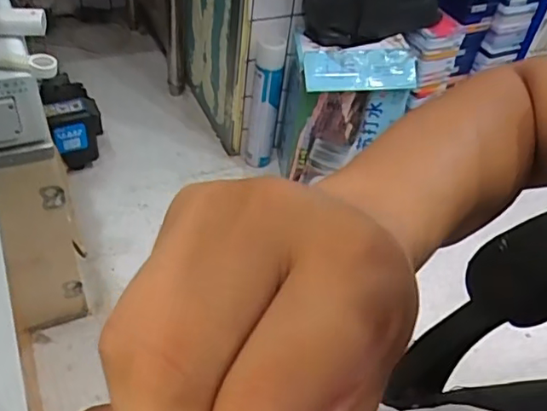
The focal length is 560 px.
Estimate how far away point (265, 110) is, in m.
1.319
